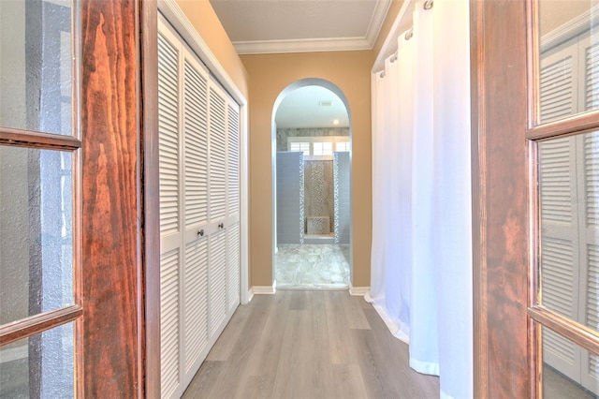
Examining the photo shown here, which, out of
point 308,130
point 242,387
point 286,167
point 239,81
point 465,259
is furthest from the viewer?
point 308,130

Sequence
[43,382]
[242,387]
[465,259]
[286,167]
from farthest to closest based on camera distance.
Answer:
1. [286,167]
2. [242,387]
3. [465,259]
4. [43,382]

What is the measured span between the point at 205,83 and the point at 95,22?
124cm

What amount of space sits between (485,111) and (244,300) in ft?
8.13

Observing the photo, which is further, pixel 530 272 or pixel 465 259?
pixel 465 259

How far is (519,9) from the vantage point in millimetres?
557

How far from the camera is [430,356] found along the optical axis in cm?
152

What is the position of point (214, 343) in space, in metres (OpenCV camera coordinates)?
(-0.62, 1.06, 1.84)

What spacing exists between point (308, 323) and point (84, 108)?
81.9 inches

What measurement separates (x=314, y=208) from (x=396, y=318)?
394 centimetres

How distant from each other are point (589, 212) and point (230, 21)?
109 inches

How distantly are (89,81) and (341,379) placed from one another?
1.77 meters

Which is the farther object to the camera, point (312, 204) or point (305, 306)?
point (312, 204)

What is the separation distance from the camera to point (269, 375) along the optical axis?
1.52 m

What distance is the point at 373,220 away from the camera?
2.50 m

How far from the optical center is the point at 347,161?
5.41 meters

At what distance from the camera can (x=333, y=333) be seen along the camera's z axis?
6.45 feet

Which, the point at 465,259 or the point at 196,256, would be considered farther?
the point at 196,256

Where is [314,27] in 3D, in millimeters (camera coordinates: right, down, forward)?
(142, -1677, 2439)

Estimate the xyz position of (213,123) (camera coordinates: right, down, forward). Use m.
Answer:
(-0.65, -0.58, 1.89)

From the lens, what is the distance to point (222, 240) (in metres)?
2.04

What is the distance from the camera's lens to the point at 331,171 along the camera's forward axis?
19.1ft

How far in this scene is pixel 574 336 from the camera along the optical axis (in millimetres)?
491
